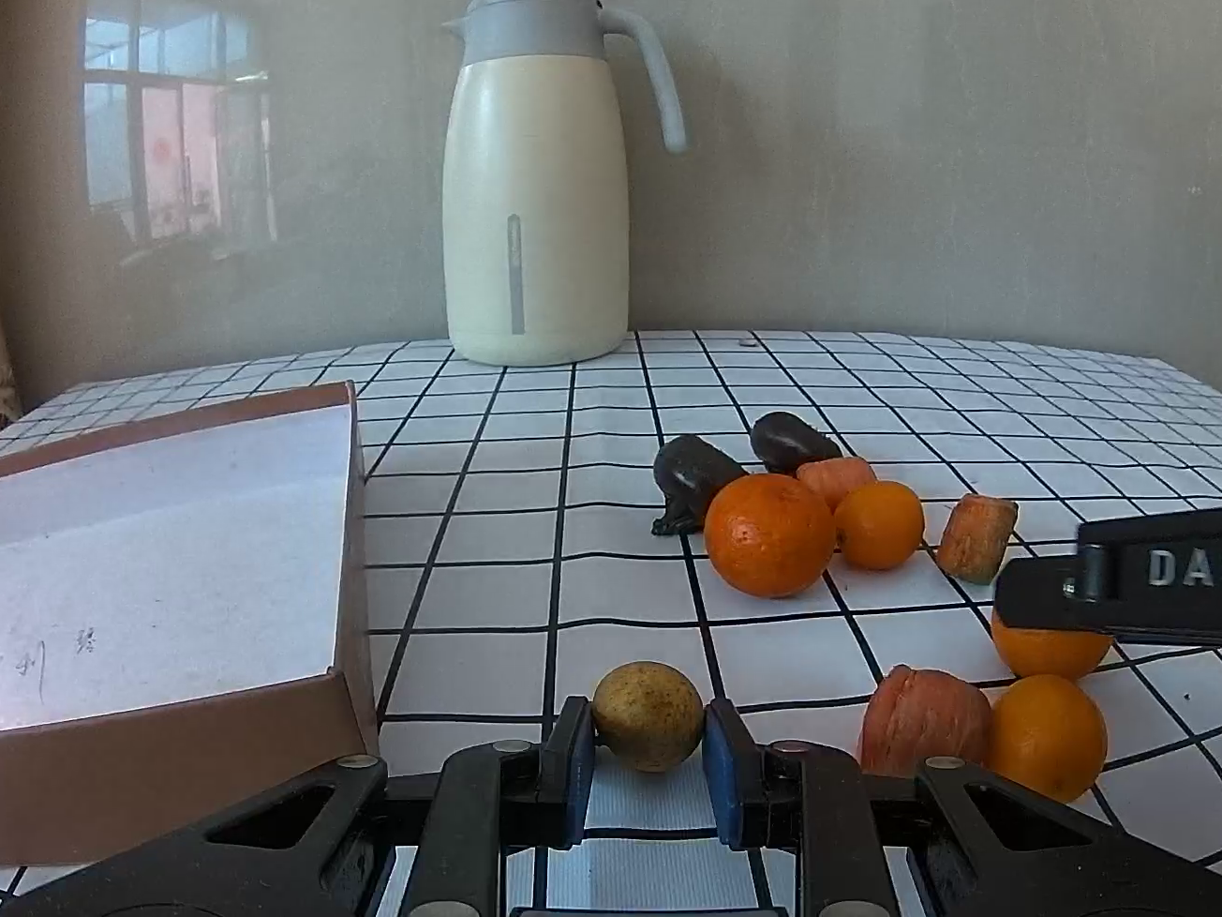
### If a depth image from this camera shows near things brighter, would the cream thermos jug appear darker than the small yellow-brown round fruit at pixel x=648, y=714?
Yes.

### If a banner gradually covered the image from the bottom up, which of the cream thermos jug or the small yellow-brown round fruit at pixel x=648, y=714 would be hidden first?
The small yellow-brown round fruit.

